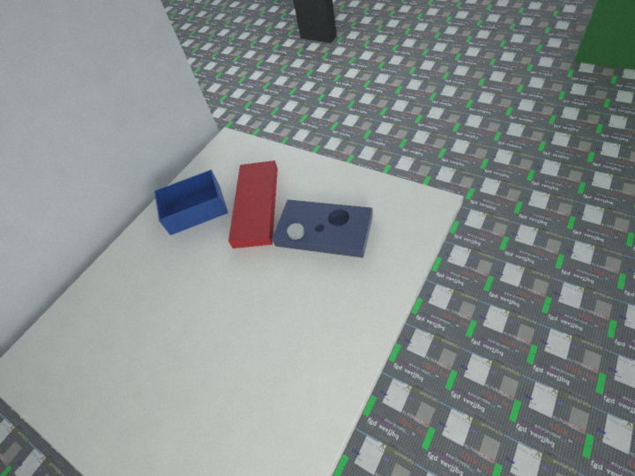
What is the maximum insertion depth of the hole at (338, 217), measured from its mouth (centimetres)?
2.2 cm
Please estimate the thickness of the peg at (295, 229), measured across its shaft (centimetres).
3.6 cm
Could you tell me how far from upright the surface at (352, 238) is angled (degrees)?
90°
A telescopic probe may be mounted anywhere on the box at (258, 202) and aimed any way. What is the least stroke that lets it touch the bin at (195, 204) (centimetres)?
2.4 cm
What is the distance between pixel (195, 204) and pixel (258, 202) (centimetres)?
18.1 cm
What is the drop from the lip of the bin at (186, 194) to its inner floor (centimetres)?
5.4 cm
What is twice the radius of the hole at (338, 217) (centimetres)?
4.7 cm
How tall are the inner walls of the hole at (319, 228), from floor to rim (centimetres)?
0.9 cm
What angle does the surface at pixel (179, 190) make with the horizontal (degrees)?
90°
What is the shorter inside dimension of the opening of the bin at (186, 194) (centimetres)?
9.7 cm
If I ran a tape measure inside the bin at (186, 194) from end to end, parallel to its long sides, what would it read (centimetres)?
14.0 cm
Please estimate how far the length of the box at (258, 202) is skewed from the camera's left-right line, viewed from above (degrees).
90°
